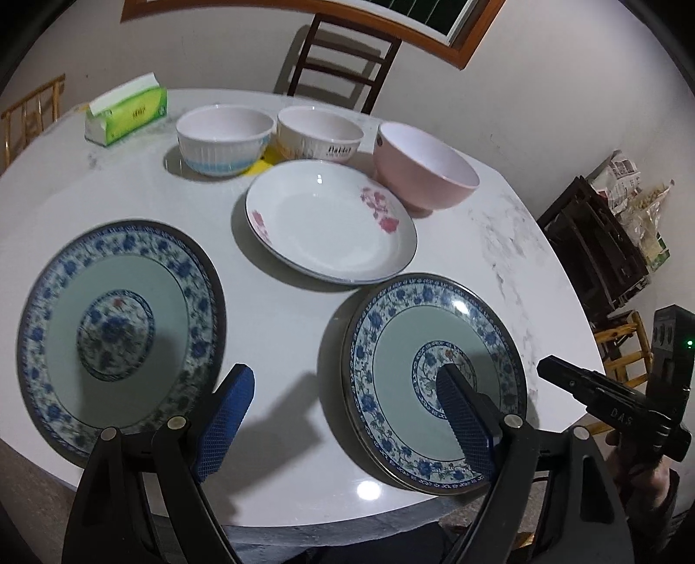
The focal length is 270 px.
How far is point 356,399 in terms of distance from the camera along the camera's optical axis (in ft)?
0.546

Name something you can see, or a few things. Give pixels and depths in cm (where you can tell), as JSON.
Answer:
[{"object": "floral plate", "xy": [329, 221], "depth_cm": 27.4}, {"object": "pink bowl", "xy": [426, 167]}]

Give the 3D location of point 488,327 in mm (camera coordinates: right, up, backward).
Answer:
(150, -34, -251)

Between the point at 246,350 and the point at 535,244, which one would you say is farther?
the point at 535,244

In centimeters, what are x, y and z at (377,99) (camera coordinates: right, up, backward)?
(14.0, 88.3, -96.4)

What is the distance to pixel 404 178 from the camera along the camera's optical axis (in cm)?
27.7

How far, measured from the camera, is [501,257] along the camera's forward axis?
375mm

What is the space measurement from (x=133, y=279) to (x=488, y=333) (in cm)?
33.2

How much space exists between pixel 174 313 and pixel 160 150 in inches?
10.49

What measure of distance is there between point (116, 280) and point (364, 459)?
0.766 feet

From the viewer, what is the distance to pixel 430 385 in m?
0.205

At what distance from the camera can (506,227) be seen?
0.453m

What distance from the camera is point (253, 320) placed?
7.52 inches

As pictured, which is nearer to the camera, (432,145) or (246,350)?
(246,350)

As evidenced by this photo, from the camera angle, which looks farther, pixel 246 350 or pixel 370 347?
pixel 370 347

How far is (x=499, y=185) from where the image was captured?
23.78 inches

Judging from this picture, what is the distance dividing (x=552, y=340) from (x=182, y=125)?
571 mm

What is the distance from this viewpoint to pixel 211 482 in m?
0.121
